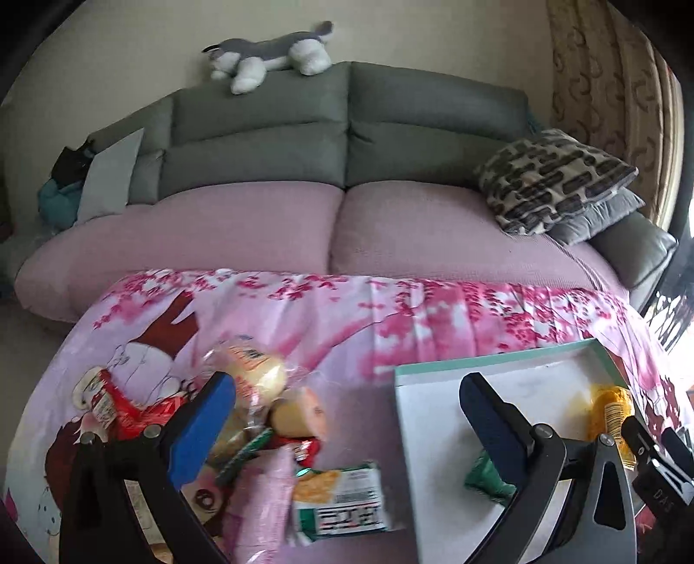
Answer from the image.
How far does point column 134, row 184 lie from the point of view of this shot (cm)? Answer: 79.5 cm.
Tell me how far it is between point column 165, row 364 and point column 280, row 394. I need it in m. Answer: roughly 0.140 m
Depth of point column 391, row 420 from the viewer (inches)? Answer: About 8.3 in.
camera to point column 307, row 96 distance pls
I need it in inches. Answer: That's 29.8 in.
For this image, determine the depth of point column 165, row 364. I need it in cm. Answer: 23.0 cm from the camera.
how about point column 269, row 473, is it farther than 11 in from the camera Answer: No
